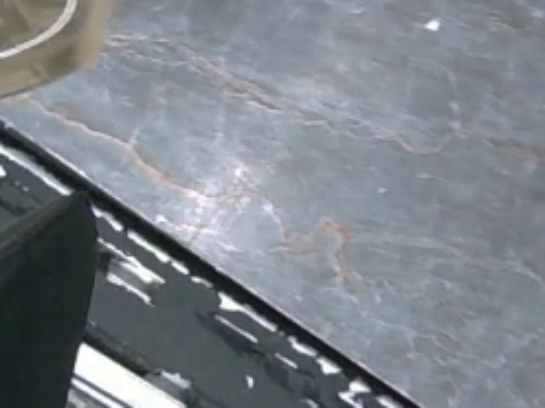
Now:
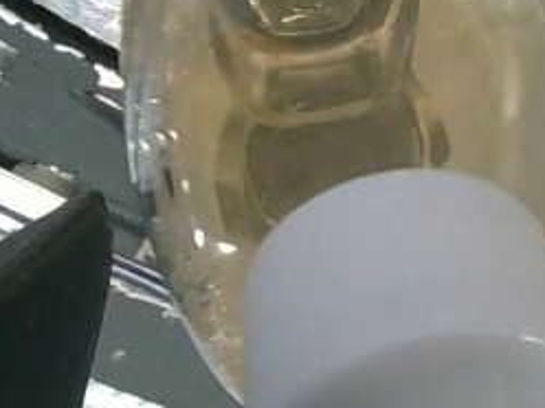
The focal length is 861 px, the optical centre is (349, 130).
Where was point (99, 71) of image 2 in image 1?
[221, 297]
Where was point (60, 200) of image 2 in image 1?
[177, 403]
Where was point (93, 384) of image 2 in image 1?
out of view
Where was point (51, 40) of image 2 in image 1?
[190, 273]
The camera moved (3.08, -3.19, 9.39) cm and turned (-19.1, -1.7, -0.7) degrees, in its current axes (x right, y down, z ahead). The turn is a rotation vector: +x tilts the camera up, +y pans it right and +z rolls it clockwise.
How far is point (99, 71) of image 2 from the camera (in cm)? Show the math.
Same point in image 1: (221, 297)
Lens distortion: small
Without the rotation = (221, 297) rotated by (19.1, 1.7, 0.7) degrees = (248, 6)
Disparity in x = 248 - 99 = 149 px
Pixels from centre = 248 - 349 = -101 px
Depth = (focal length × move right - pixels from centre × move ahead) / disparity = (861 × 3.08 - (-101) × 9.39) / 149 = (2651.88 - (-948.39)) / 149 = 3600.27 / 149 = 24.2 cm
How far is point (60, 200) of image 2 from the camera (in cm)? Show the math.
Same point in image 1: (177, 403)
Lens distortion: small
Without the rotation = (177, 403) rotated by (19.1, 1.7, 0.7) degrees = (209, 105)
Disparity in x = 209 - 60 = 149 px
Pixels from centre = 209 - 349 = -140 px
Depth = (focal length × move right - pixels from centre × move ahead) / disparity = (861 × 3.08 - (-140) × 9.39) / 149 = (2651.88 - (-1314.6)) / 149 = 3966.48 / 149 = 26.6 cm
